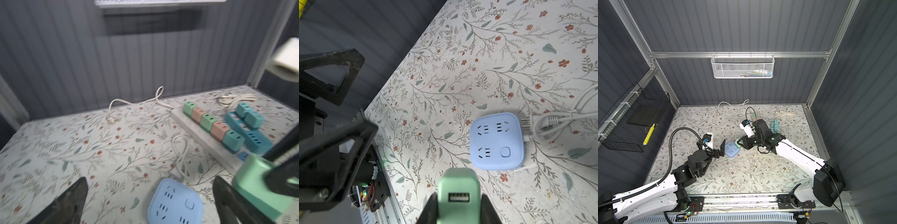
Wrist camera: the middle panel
Width across the light blue square socket block at x=497, y=141, please. Answer in cm. Around 9.8 centimeters.
In terms of distance to the camera, which is greater: the green plug at x=459, y=214 or the light blue square socket block at x=497, y=141? The light blue square socket block.
